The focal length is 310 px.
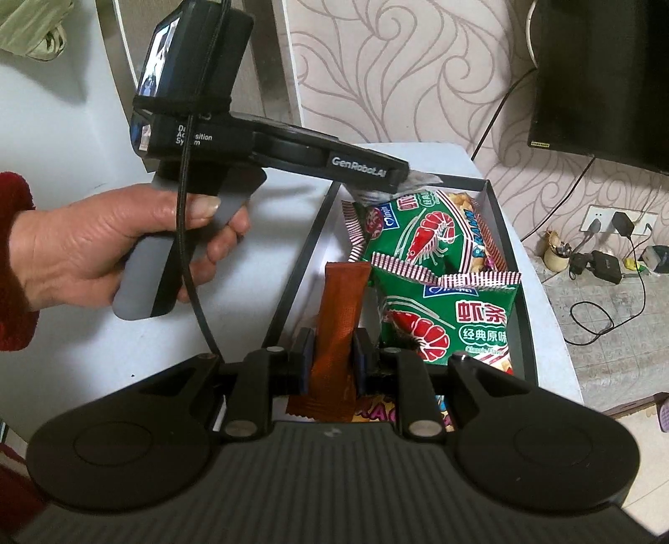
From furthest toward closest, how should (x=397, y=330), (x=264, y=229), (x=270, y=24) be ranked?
1. (x=270, y=24)
2. (x=264, y=229)
3. (x=397, y=330)

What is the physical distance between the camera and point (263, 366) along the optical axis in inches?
3.36

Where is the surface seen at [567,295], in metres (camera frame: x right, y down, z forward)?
(0.614, 0.083, 0.649)

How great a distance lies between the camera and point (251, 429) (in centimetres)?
5.6

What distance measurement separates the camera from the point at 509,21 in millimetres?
382

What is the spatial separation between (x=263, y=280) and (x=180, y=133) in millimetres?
194

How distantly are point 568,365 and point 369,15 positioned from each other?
0.592m

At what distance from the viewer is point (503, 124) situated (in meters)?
0.535

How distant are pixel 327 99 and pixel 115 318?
0.527 m

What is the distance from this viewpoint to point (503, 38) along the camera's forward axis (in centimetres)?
41.0

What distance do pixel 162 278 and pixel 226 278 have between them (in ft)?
0.510

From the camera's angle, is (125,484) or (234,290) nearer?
(125,484)

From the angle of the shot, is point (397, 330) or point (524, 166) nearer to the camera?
point (397, 330)

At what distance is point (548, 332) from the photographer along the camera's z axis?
8.35 inches

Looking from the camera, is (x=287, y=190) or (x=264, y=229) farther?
(x=287, y=190)

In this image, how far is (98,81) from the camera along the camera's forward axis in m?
0.520

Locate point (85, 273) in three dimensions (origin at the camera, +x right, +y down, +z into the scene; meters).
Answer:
(-0.124, 0.005, 0.122)

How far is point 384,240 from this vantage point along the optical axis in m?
0.227

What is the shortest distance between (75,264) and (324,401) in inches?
5.37

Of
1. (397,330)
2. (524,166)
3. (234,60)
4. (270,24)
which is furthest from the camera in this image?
(524,166)

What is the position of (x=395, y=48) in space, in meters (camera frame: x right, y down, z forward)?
(0.116, -0.396, 0.472)

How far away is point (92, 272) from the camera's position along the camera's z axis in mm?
124

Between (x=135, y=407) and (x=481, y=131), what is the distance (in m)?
0.687
